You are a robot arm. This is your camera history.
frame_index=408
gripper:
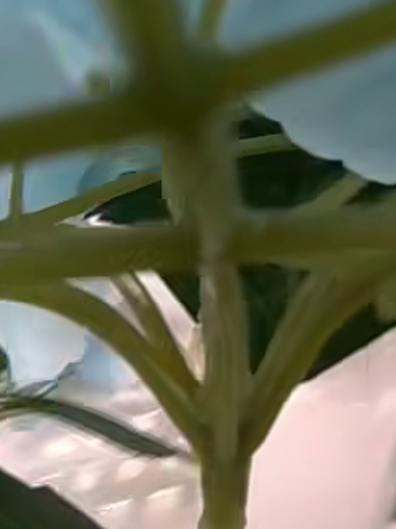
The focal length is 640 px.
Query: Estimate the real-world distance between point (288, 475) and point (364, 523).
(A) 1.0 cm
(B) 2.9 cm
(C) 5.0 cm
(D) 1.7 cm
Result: C
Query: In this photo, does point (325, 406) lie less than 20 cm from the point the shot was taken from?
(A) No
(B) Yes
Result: A
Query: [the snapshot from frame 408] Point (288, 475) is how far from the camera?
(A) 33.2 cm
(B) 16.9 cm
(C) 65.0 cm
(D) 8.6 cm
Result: A
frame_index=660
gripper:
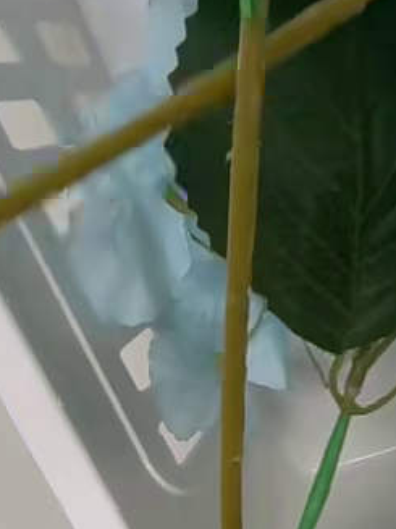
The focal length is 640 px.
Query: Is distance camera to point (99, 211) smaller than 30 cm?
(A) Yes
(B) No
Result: A
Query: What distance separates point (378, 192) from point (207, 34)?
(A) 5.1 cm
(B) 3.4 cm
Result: A
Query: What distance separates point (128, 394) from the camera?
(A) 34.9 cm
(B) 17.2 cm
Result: B
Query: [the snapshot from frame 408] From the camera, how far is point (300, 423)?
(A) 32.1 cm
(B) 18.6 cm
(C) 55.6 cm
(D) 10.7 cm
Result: A
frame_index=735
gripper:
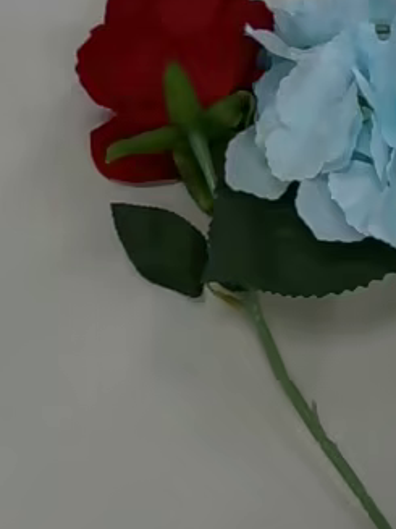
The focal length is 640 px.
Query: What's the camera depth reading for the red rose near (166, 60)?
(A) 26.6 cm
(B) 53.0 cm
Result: A
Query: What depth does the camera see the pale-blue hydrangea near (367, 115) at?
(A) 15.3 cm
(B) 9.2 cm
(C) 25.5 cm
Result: C
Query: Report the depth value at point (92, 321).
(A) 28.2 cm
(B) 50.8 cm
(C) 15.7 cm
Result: A
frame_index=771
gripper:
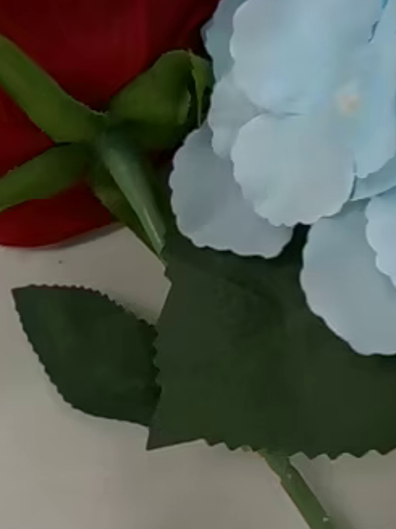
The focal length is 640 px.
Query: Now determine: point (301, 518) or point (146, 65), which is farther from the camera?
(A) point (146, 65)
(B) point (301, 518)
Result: B
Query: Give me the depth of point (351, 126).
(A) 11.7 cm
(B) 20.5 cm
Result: A
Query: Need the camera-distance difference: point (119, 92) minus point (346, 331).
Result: 2.7 cm
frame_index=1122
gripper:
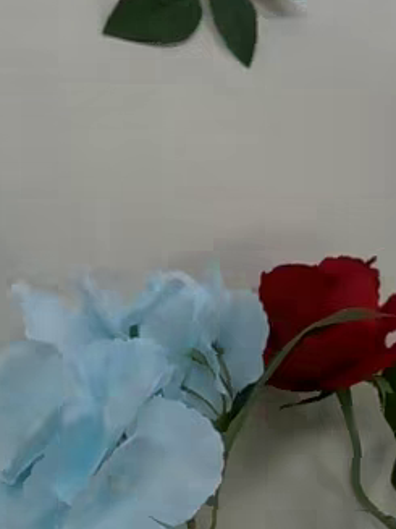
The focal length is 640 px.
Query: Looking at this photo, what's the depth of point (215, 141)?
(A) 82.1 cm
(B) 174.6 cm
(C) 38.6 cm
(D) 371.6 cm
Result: C
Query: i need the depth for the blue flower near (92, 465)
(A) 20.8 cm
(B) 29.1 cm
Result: A
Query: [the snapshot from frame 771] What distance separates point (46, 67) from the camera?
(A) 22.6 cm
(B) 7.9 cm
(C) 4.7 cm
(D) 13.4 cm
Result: D
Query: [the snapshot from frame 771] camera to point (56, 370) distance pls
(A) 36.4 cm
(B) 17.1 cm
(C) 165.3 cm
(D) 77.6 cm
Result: B
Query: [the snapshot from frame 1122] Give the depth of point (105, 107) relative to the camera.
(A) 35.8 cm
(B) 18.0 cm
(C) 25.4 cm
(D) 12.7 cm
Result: A
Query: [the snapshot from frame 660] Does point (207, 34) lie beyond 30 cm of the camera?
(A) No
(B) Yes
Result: A
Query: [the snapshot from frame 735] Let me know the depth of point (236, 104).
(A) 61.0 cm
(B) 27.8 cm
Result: B
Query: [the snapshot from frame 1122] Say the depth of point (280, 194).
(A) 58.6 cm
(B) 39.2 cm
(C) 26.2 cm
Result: B
